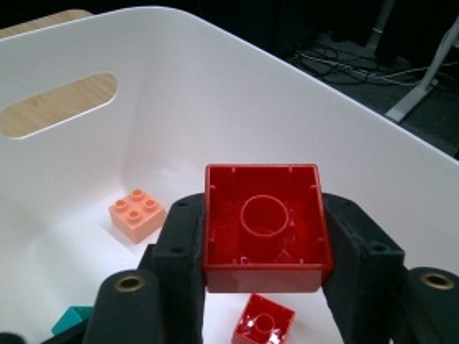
Question: Suppose a detector swapped the horizontal pixel positions of the smaller red brick at (261, 323) and the orange brick at (136, 215), with x growing rightward. Would the x-value it gives the smaller red brick at (261, 323) be too large or too small?
Answer: too small

Question: If you number the objects in this photo along a horizontal line so that the smaller red brick at (261, 323) gets a smaller number than the orange brick at (136, 215), do you start counting from the right or left?
Answer: right

Question: Should a centred tool travel away from or towards the left side of the frame to grab the white bin at (390, 140)?
Answer: away from

